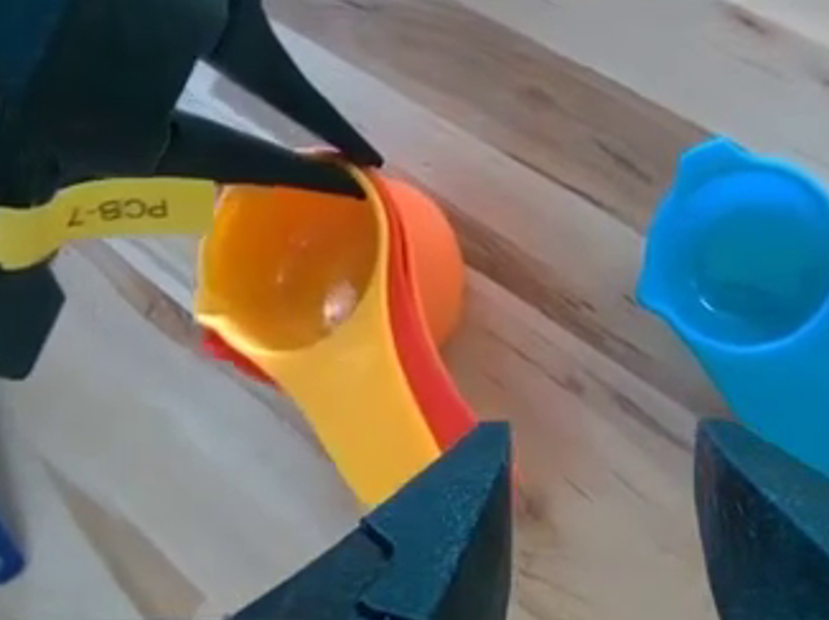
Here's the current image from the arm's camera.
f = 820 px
In this image, the depth of the blue cup seen at (748, 262) is roughly 26 centimetres.
With respect to the fingers, the yellow plastic measuring cup seen at (296, 245) is located on the left.
The depth of the yellow plastic measuring cup seen at (296, 245) is 29 centimetres.
The side-to-side move that centers the gripper on the blue cup seen at (748, 262) is 6 centimetres to the right.
